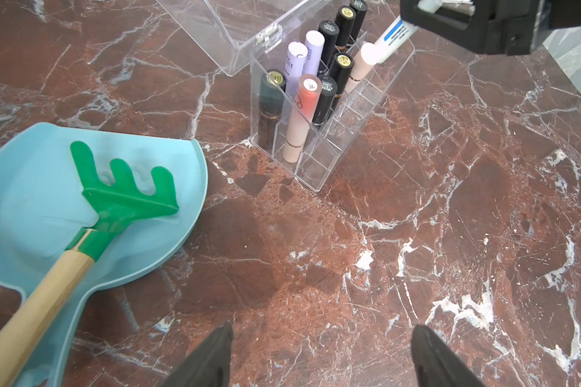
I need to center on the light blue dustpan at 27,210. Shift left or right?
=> left
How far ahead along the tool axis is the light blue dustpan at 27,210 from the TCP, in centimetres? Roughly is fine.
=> roughly 10 cm
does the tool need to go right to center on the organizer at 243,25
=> no
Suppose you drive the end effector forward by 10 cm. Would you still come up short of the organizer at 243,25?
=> yes
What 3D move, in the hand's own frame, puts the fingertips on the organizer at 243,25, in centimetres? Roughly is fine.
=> left by 10 cm, up by 13 cm, forward by 32 cm
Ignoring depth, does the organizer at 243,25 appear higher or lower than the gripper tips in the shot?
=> higher
